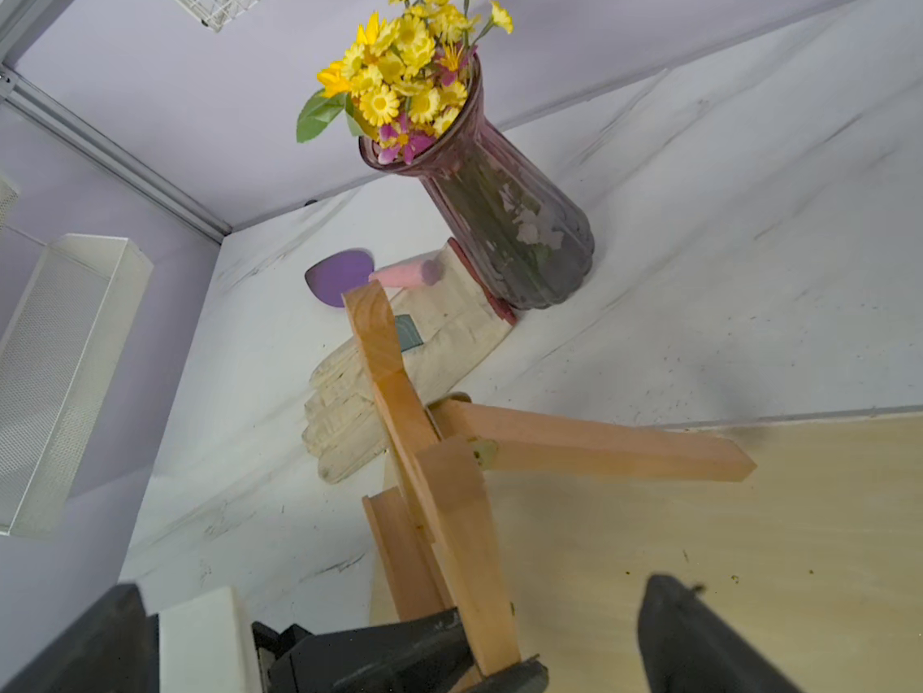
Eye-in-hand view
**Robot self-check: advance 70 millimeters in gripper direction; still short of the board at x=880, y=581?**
Yes

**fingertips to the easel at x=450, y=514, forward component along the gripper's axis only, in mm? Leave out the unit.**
44

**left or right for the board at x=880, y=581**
right

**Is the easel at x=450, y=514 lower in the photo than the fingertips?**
No

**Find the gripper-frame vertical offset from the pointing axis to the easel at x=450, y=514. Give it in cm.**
2.5 down

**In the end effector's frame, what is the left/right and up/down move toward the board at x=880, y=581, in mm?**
265 to the right, 171 down

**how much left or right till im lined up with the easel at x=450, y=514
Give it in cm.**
1.6 to the right

